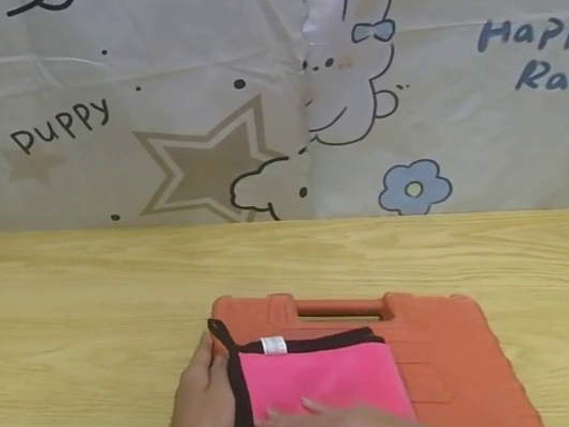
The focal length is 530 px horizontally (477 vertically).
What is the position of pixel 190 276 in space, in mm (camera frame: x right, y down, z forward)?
(-118, 91, 684)

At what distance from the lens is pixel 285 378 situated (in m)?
0.498

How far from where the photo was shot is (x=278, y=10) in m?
0.581

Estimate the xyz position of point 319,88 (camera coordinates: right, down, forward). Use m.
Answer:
(0.042, -0.167, 0.660)

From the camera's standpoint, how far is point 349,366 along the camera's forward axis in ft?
1.668

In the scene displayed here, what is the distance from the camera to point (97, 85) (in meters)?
0.592

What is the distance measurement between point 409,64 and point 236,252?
0.337 metres

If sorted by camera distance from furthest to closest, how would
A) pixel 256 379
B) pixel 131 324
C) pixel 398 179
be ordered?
pixel 398 179, pixel 131 324, pixel 256 379

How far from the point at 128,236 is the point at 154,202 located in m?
0.070

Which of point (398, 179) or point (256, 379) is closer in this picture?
point (256, 379)

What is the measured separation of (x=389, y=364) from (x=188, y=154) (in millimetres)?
350

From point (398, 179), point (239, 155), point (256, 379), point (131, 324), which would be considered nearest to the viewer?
point (256, 379)

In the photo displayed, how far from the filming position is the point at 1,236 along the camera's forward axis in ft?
2.361

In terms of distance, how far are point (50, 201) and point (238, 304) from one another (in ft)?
1.058

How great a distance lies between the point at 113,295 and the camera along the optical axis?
648mm

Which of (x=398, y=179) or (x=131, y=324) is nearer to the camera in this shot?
(x=131, y=324)

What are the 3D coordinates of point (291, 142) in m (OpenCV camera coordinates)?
(0.008, -0.100, 0.699)

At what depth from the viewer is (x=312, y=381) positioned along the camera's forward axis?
1.638 feet

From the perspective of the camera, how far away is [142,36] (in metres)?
0.566

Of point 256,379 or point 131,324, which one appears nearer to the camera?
point 256,379

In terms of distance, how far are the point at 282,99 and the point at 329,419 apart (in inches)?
15.38

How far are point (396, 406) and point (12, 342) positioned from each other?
1.331 feet

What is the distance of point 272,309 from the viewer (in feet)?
1.928
